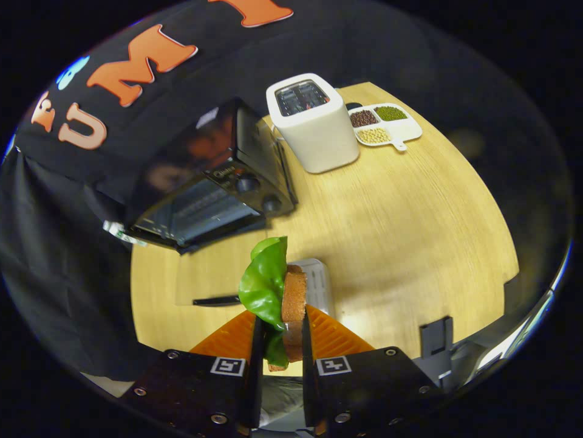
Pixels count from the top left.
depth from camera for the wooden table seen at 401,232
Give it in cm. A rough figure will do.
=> 28 cm
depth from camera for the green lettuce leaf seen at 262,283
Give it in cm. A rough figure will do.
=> 12 cm
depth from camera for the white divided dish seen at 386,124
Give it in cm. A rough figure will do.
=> 35 cm
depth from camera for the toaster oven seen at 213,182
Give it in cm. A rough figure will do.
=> 24 cm
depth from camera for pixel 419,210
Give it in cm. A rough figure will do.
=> 28 cm
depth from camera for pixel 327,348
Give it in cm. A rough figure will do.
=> 8 cm
